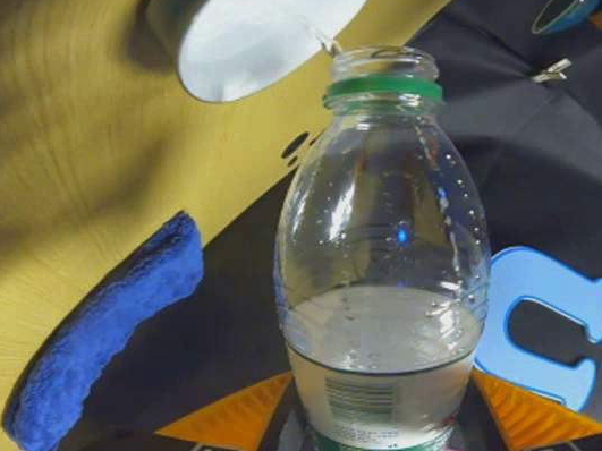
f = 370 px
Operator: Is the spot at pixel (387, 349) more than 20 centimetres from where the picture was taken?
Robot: No
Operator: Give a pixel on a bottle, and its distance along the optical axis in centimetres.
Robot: (381, 278), 9.0 centimetres
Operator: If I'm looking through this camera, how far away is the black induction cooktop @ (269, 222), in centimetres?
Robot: I can't find the black induction cooktop in this picture.
